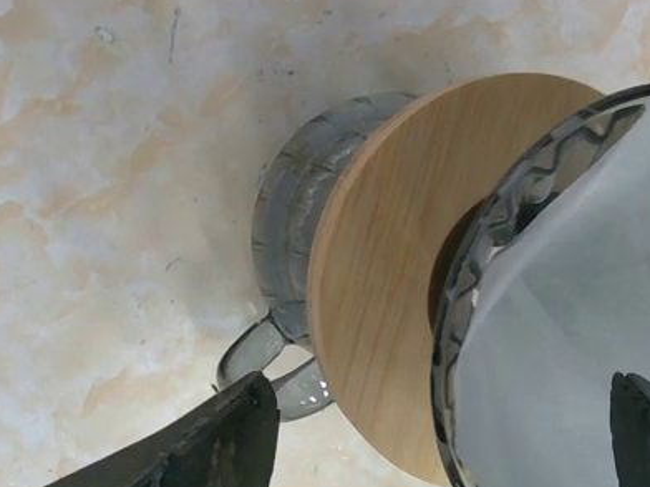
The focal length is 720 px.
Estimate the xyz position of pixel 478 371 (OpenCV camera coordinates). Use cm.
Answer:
(2.8, 2.3, 12.6)

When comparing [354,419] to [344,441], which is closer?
[354,419]

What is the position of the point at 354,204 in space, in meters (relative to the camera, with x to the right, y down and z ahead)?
(0.008, -0.009, 0.178)

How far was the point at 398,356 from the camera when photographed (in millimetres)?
189

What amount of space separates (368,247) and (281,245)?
7.6 cm

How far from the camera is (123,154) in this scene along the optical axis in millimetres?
266

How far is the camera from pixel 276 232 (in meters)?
0.255

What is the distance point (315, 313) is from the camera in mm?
183

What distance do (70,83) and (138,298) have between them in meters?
0.077

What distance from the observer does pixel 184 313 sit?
0.279 m

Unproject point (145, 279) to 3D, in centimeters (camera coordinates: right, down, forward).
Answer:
(-6.4, 1.4, 27.4)

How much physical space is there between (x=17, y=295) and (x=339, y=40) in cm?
14.7

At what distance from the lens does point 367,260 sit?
0.597 feet

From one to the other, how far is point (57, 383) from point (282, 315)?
83 millimetres

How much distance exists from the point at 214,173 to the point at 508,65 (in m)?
0.130

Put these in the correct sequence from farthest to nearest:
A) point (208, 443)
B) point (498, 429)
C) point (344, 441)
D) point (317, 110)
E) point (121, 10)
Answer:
point (344, 441) → point (317, 110) → point (121, 10) → point (498, 429) → point (208, 443)

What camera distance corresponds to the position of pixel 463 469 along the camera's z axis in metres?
0.123

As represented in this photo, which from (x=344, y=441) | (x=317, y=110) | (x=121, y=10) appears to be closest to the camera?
(x=121, y=10)

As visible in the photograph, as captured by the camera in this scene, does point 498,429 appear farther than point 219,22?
No

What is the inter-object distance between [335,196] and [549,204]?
0.232 feet

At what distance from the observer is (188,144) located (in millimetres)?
272

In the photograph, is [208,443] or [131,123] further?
[131,123]

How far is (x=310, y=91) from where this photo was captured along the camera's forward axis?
0.281 m
